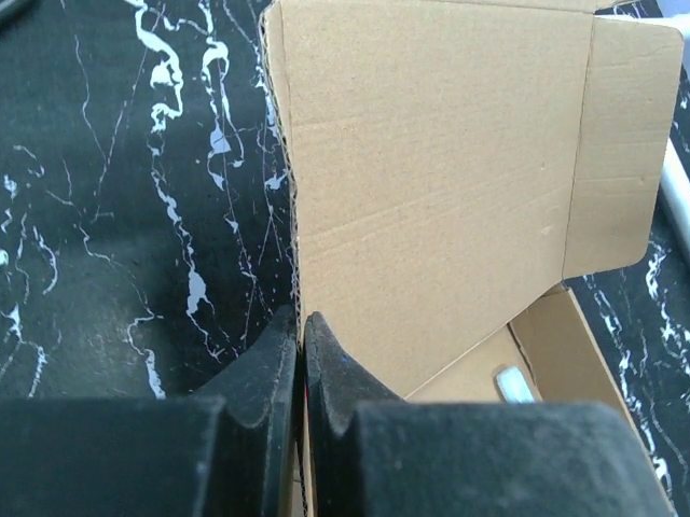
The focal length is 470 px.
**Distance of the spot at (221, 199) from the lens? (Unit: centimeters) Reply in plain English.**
Somewhere near 31.8 cm.

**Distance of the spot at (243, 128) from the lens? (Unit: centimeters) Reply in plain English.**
Somewhere near 34.0 cm.

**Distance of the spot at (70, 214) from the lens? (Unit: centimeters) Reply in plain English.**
Somewhere near 27.0 cm.

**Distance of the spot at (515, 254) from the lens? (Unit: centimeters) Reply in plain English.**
Somewhere near 28.9 cm.

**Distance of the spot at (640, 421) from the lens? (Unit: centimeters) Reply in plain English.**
Somewhere near 45.7 cm.

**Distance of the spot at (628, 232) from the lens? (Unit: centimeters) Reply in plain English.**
Somewhere near 34.4 cm.

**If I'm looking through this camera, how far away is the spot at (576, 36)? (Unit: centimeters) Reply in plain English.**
Around 27.2 cm.

